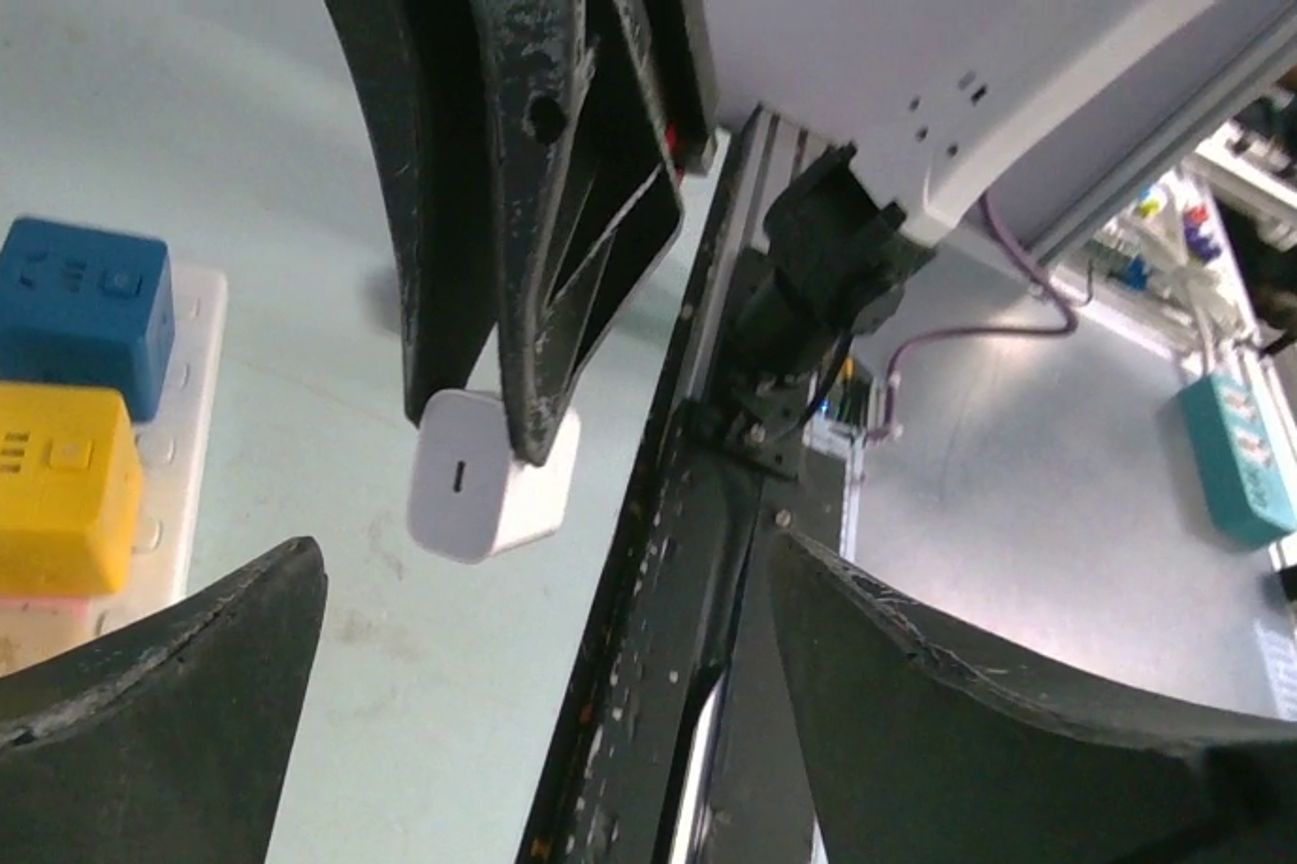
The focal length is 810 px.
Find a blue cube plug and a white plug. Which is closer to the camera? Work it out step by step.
Blue cube plug: pixel (78, 300), depth ≈ 31.9 cm
White plug: pixel (488, 503), depth ≈ 20.0 cm
Compare the depths: 20.0 < 31.9
Closer to the camera: white plug
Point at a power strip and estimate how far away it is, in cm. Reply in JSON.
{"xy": [1235, 460], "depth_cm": 65.2}
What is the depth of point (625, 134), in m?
0.19
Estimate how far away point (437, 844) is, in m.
0.34
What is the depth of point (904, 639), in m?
0.09
